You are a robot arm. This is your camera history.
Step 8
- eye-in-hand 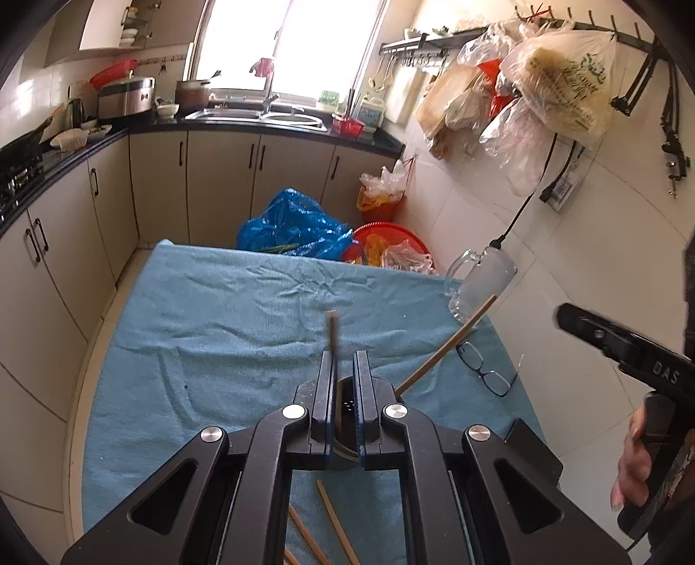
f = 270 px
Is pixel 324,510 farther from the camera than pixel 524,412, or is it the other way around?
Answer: Pixel 524,412.
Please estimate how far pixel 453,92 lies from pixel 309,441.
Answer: 1.039 metres.
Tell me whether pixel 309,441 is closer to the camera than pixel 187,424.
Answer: Yes.
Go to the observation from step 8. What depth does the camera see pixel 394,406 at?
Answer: 0.080 metres.
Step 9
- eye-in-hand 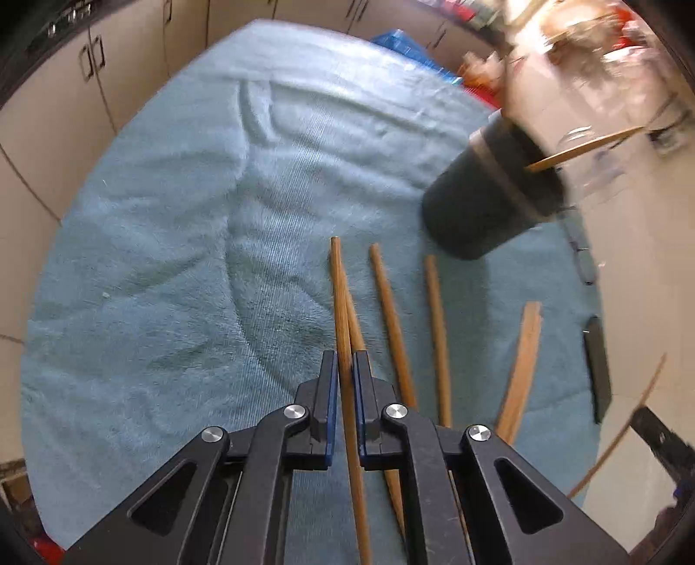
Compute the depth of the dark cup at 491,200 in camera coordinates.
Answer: 0.140 metres.
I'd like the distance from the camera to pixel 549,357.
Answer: 0.220 metres.
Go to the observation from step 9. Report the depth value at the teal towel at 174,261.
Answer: 0.137 metres.
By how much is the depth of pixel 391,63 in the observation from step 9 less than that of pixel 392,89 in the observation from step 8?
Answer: 0.962 metres.
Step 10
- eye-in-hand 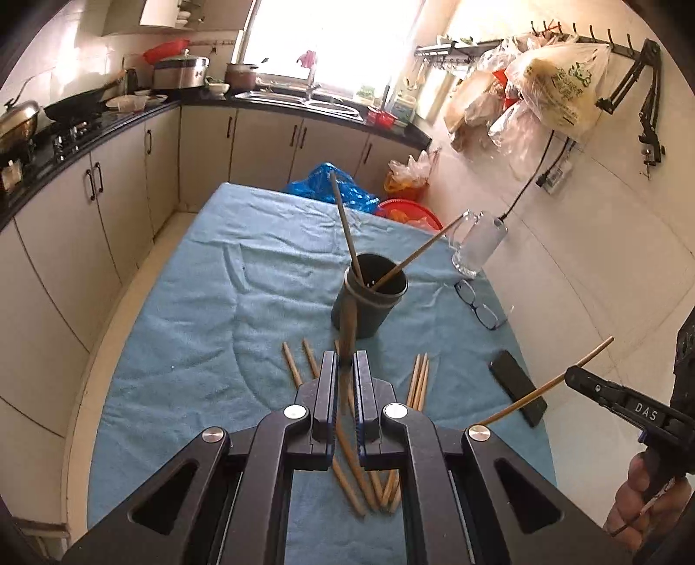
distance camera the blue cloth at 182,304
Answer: 0.326 metres.
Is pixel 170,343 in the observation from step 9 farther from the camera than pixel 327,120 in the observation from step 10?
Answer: No.
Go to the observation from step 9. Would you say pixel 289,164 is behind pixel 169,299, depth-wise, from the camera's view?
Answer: Yes.
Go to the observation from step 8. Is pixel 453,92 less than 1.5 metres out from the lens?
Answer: Yes.
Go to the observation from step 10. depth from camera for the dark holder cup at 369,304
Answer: 0.328 metres.
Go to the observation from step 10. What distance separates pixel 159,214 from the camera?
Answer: 1.226 metres.
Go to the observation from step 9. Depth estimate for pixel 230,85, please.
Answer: 0.189 metres.
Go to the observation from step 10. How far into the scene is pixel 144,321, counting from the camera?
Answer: 0.283 metres.
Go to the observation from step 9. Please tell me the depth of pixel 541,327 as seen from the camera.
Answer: 0.226 metres.
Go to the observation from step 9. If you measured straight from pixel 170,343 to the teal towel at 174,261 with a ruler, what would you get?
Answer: 0.049 metres.
